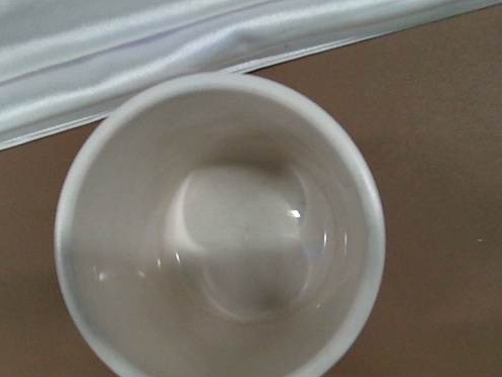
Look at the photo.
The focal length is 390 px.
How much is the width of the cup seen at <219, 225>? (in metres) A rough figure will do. It measures about 0.09 metres.
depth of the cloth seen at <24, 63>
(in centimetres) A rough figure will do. The cloth seen at <24, 63> sits about 22 centimetres away.
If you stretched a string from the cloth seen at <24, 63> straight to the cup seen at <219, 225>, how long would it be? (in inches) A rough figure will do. Somewhere around 6 inches.
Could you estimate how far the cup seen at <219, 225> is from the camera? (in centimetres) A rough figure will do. About 18 centimetres from the camera.
